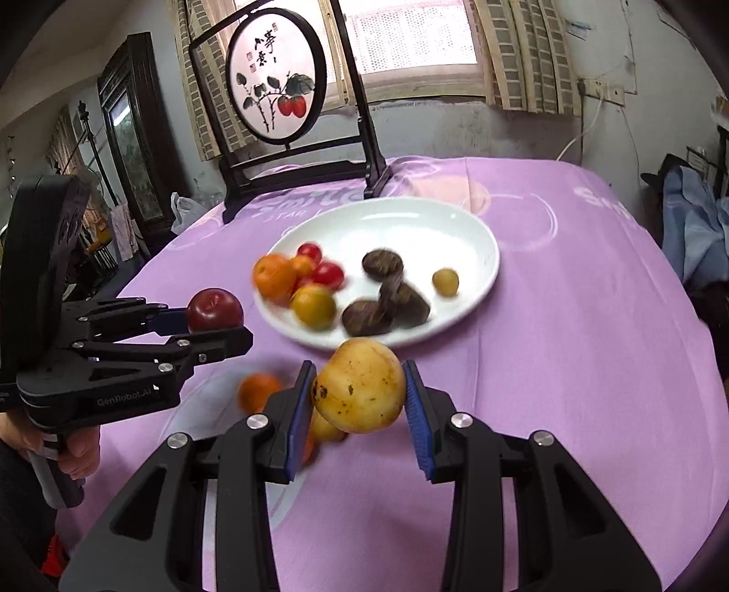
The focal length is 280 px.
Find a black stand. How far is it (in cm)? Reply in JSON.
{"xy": [376, 171], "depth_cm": 47.2}
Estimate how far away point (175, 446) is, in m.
0.06
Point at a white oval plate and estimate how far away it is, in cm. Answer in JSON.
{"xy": [433, 235], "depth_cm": 32.8}
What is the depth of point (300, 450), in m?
0.08
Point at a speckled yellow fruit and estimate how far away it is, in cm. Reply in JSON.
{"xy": [358, 391], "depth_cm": 9.8}
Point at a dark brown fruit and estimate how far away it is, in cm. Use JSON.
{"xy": [381, 264], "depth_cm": 27.6}
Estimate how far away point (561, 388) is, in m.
0.16
